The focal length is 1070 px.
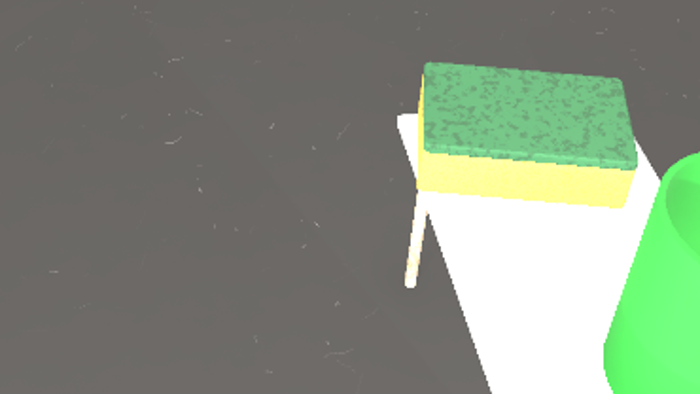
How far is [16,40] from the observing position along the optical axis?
800 mm

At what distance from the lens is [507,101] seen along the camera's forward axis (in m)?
0.55

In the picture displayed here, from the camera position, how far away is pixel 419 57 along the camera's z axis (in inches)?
32.15

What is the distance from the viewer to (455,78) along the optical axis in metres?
0.56

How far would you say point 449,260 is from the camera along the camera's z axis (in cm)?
51.2
